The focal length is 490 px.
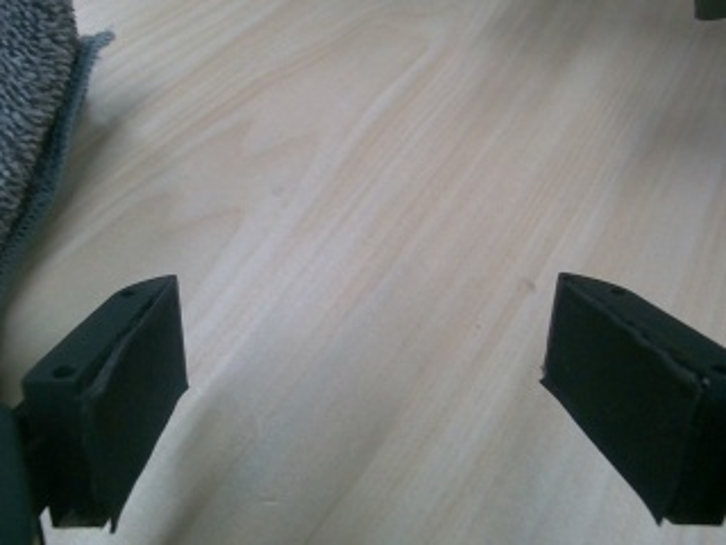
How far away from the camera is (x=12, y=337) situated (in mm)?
122

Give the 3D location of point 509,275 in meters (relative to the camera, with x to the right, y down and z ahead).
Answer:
(0.047, 0.001, 0.163)

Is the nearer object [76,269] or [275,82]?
[76,269]

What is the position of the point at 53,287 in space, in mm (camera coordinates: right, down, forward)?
(-87, 4, 131)

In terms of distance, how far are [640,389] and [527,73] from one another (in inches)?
6.74

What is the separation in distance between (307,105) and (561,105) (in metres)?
0.104

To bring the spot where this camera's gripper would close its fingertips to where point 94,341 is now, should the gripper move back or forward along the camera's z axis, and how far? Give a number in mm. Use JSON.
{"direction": "back", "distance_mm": 46}

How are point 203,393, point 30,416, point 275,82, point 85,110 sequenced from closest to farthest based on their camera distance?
point 30,416
point 203,393
point 85,110
point 275,82

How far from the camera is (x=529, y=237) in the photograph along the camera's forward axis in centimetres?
17.2

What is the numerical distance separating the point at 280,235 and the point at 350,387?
0.052 meters

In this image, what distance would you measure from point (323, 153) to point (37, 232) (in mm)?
94

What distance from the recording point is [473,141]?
0.187 meters

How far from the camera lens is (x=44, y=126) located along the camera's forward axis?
0.415 feet

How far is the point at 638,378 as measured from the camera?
0.076m

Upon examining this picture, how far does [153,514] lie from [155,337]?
0.058m

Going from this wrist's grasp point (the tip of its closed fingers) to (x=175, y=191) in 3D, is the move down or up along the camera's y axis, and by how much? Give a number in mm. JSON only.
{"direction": "up", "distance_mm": 33}

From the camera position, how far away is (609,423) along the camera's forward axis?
82 millimetres

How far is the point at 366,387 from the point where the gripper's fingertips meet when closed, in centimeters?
3.3

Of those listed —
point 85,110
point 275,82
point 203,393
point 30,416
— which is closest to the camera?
point 30,416

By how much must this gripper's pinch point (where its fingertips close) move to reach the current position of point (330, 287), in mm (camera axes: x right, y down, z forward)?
(-9, -3, 34)

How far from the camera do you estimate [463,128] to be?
0.190 m

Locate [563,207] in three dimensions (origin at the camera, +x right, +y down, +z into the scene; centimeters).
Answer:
(7.1, -2.3, 18.1)

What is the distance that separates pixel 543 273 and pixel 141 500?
5.31 inches

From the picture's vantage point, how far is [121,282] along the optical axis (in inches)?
5.34

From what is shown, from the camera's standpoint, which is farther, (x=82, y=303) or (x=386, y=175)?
(x=386, y=175)

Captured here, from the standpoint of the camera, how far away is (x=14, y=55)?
12.0cm

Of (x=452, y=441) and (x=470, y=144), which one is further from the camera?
(x=470, y=144)
